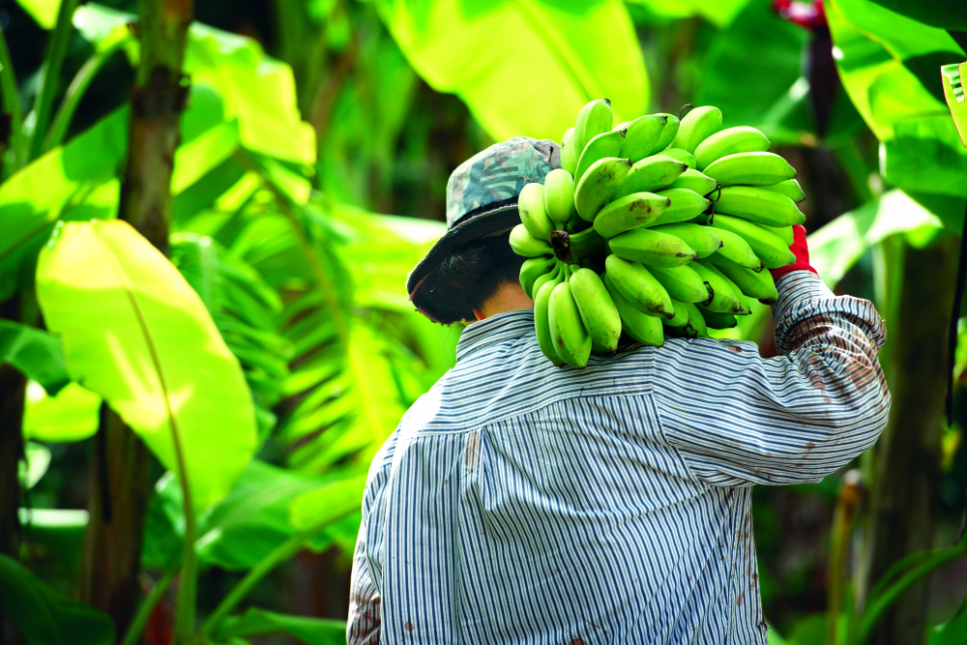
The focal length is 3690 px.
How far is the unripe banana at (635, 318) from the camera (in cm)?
502.6
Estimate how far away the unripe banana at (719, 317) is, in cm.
514.0
